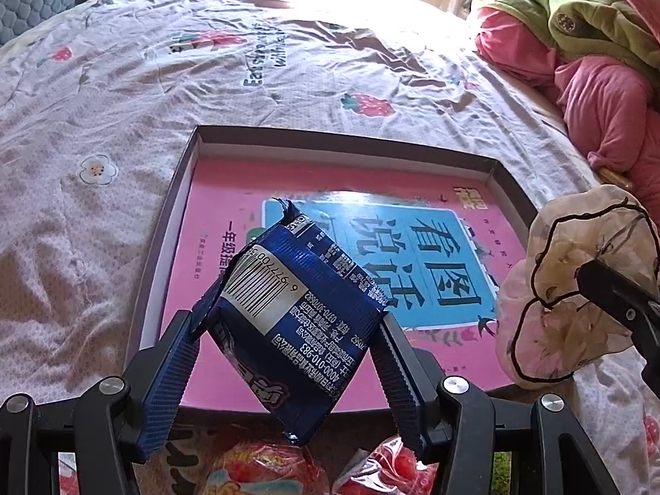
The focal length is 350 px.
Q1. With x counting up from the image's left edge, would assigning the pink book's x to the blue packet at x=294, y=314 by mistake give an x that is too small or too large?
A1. too large

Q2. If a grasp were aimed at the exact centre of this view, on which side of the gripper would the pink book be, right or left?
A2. right

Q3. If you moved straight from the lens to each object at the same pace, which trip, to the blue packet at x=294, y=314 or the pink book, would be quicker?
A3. the blue packet

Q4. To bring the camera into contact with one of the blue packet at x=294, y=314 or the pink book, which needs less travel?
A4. the blue packet

